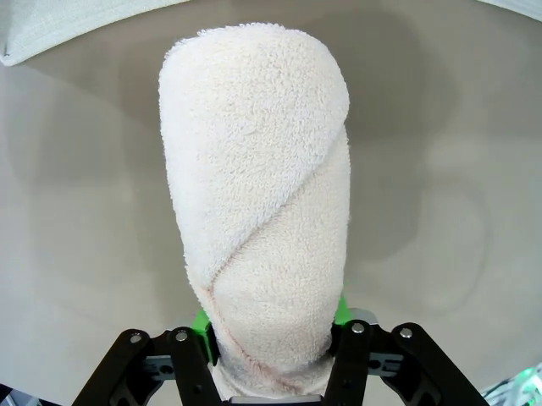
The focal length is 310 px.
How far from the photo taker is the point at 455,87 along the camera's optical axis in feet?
0.452

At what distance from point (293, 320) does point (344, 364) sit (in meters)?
0.025

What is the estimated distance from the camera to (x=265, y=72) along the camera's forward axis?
0.085 meters

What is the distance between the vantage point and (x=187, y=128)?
9.1 cm

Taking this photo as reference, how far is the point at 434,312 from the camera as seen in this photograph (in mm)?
168

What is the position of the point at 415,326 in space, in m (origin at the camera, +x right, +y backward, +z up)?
(0.054, -0.098, -0.044)

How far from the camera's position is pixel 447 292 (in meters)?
0.165

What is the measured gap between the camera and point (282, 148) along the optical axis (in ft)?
0.297

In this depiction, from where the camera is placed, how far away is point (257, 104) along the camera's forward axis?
0.087m

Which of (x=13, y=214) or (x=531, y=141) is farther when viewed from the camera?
(x=13, y=214)

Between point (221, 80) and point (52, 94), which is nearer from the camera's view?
point (221, 80)

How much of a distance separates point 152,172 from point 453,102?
171mm

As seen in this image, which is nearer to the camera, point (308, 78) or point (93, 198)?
point (308, 78)

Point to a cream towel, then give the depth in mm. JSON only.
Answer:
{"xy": [258, 194], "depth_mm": 93}

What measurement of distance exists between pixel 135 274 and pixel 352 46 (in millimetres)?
180

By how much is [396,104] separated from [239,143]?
96 mm

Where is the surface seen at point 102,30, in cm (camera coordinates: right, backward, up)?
(-10.1, -14.3, 10.7)

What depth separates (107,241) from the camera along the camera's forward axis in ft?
0.562
